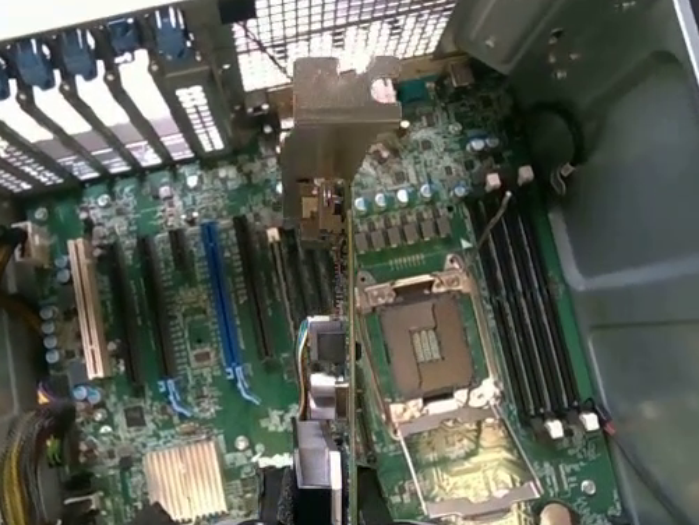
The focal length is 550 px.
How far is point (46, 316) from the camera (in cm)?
33.8
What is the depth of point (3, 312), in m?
0.317
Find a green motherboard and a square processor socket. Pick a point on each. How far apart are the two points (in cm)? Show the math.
Green motherboard: at (200, 391), depth ≈ 33.6 cm
Square processor socket: at (423, 333), depth ≈ 33.3 cm
Gap across the image ≈ 14.0 cm
Depth gap = 33.6 − 33.3 = 0.3 cm
Distance = √(gap across the image² + depth gap²) = √(14.0² + 0.3²) = 14.0 cm
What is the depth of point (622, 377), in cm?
29.4
